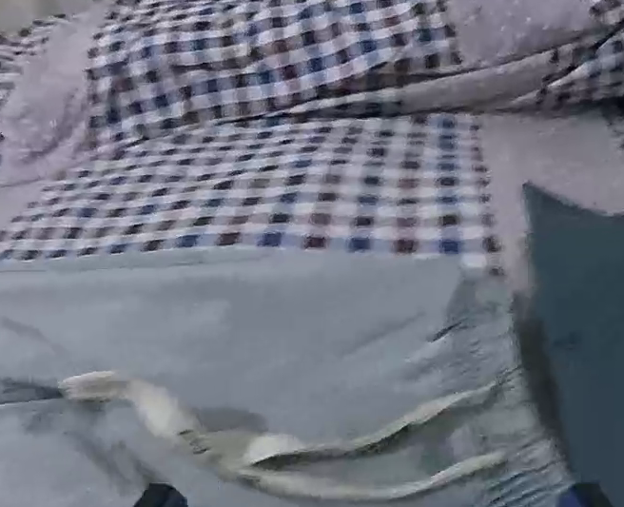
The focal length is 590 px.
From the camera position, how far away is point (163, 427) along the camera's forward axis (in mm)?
387

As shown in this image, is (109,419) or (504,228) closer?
(109,419)

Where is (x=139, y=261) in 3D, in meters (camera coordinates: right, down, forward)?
(-0.202, 0.005, 0.667)

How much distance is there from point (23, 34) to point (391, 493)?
139.7cm

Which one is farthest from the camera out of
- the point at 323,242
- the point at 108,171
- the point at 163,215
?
the point at 108,171

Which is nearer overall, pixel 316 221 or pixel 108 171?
pixel 316 221

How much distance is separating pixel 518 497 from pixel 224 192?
0.584 metres

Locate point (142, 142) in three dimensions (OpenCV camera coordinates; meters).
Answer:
(-0.309, -0.207, 1.026)

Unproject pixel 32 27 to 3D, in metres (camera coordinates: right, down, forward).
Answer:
(-0.709, -0.588, 1.288)

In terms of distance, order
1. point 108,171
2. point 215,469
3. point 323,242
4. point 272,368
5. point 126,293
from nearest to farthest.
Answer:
point 215,469
point 272,368
point 126,293
point 323,242
point 108,171

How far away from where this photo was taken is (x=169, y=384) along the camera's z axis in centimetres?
45.1

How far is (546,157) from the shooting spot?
2.709ft

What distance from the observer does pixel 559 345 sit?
420 millimetres

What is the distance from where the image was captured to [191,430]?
1.268 feet

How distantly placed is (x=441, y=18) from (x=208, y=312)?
0.658 metres

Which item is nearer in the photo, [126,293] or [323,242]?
[126,293]

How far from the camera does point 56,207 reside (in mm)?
857

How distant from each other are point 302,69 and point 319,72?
29mm

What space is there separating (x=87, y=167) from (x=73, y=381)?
650 millimetres

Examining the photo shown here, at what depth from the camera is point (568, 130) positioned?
0.915 meters

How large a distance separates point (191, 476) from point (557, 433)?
0.818ft

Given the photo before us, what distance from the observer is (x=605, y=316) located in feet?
1.423

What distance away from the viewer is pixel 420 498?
333 mm
